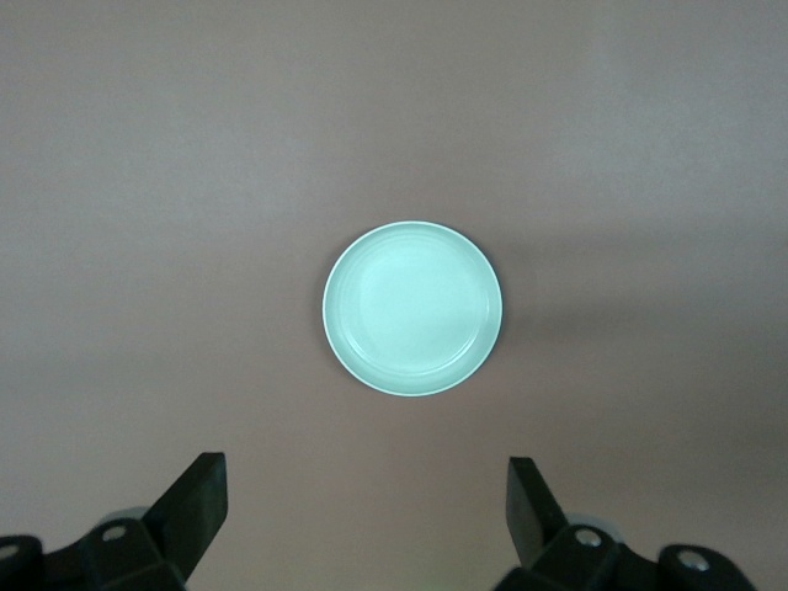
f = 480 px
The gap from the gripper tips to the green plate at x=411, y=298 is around 39.3 cm.
